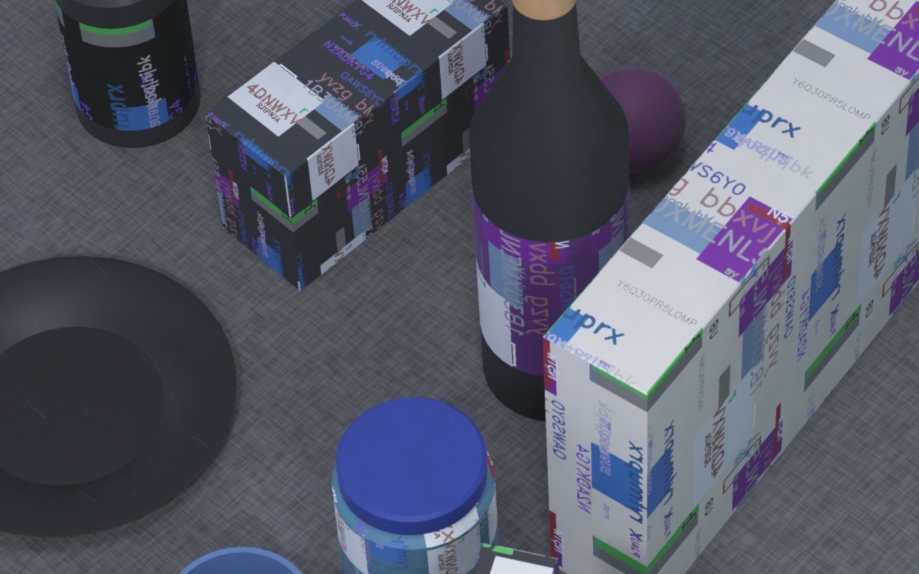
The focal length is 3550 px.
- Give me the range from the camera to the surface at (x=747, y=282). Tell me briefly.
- It's 1.63 m away.
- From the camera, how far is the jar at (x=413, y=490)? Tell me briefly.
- Approximately 1.62 m.
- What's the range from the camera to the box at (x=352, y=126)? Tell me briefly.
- Its depth is about 1.81 m.
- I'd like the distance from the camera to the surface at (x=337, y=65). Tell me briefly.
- 1.83 m from the camera.
